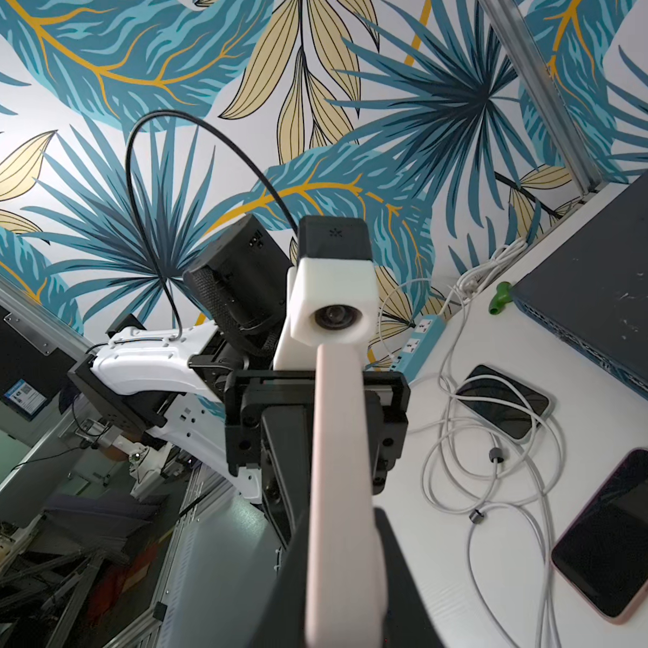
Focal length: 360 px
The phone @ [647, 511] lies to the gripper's right.
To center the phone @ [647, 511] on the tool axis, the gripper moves 28.9 centimeters right and 21.9 centimeters down.
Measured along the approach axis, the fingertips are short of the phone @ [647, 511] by 17.3 centimeters.
